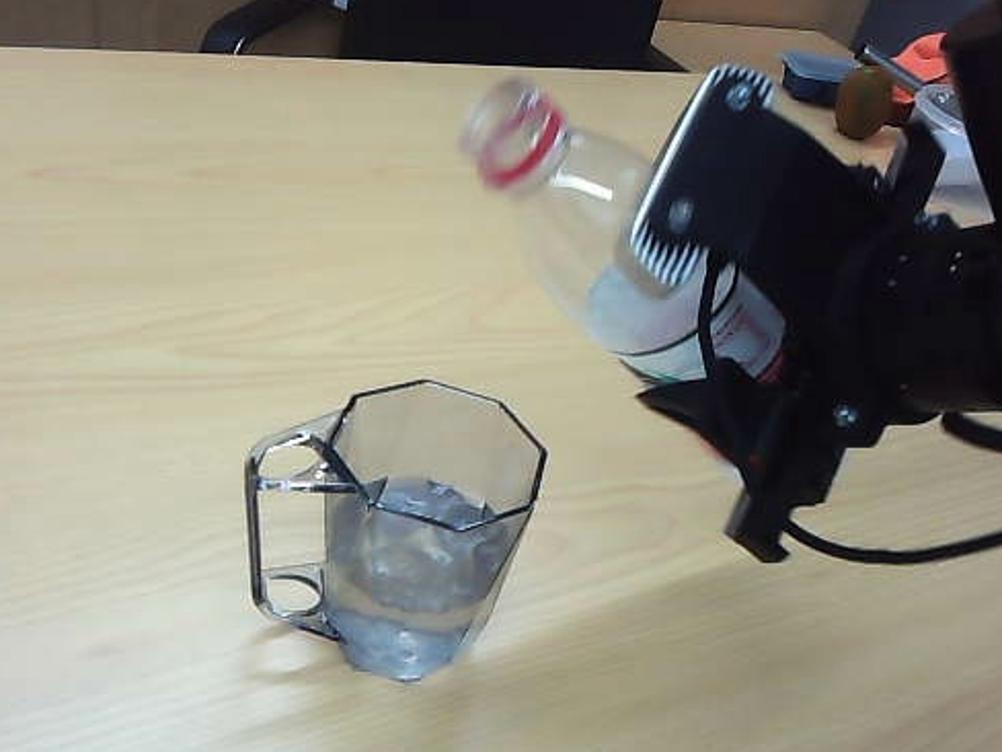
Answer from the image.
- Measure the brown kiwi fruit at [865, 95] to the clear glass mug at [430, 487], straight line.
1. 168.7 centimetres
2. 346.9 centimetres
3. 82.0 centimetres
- 3. 82.0 centimetres
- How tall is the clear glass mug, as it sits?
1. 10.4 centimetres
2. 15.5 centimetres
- 1. 10.4 centimetres
